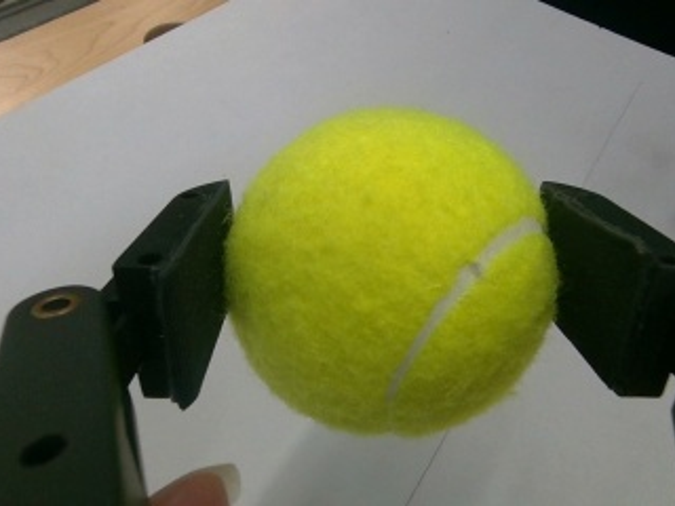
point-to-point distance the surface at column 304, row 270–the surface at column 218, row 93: 25.4 cm
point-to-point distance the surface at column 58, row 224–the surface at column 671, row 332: 25.5 cm
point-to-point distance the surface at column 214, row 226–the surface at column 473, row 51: 33.3 cm
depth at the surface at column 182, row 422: 18.3 cm
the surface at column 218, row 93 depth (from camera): 30.2 cm
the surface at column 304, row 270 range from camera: 8.3 cm
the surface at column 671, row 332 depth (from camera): 7.7 cm
